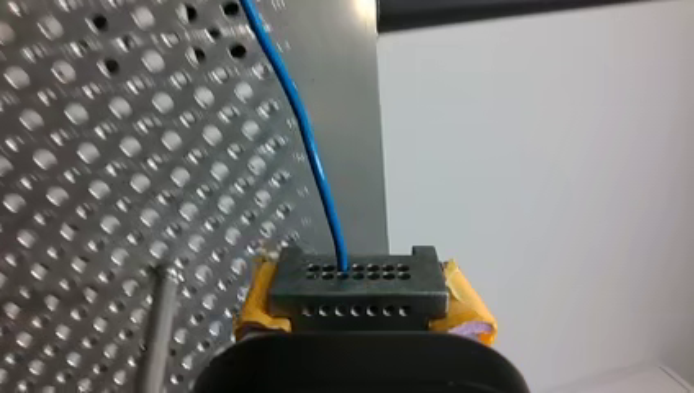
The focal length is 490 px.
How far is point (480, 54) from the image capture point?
89.6cm

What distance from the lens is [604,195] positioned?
46.88 inches

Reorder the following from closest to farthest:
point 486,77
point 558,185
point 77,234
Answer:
point 77,234 → point 486,77 → point 558,185

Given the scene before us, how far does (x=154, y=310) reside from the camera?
246mm

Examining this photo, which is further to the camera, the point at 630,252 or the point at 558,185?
the point at 630,252

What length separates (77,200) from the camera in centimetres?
25.3

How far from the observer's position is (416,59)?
840mm

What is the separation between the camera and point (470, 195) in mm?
1088

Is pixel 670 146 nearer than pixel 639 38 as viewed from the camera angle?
No

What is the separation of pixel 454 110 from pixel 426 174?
144mm

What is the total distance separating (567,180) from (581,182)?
0.139ft

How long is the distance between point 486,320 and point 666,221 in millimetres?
1405

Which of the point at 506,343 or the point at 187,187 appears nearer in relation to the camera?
the point at 187,187

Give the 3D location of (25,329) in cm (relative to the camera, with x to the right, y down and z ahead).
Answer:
(-17.8, 6.6, 27.2)

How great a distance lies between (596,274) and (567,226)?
187 millimetres

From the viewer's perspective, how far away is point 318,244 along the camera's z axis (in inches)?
11.70

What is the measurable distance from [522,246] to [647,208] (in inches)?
13.71

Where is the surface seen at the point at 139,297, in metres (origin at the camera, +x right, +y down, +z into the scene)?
(-0.119, 0.049, 0.282)

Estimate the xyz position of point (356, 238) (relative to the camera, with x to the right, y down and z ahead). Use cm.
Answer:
(0.4, 1.7, 30.2)

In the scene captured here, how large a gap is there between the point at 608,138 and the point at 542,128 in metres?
0.18

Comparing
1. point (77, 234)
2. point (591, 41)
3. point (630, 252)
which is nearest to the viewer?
point (77, 234)

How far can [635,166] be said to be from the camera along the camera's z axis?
3.872 ft

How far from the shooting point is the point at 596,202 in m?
1.19
